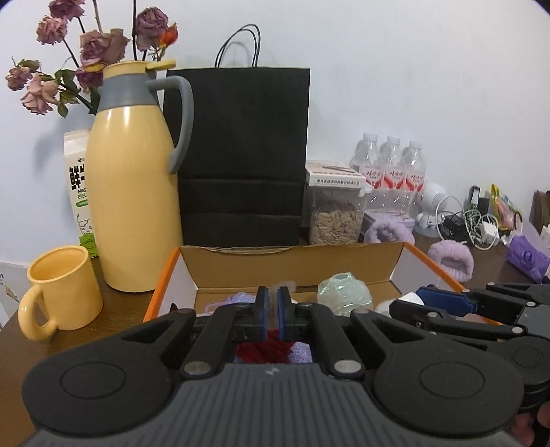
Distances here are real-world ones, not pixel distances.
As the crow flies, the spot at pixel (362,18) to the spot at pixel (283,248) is 56.2 centimetres.
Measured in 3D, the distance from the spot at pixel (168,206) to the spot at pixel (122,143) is 10.8 centimetres.
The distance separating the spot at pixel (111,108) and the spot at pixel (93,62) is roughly 11.0 centimetres.
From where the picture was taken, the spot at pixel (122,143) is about 26.0 centimetres away.
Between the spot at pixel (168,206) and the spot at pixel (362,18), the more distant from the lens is the spot at pixel (362,18).
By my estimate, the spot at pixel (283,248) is 32.8 centimetres from the camera.
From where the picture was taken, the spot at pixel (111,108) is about 25.2 centimetres away.
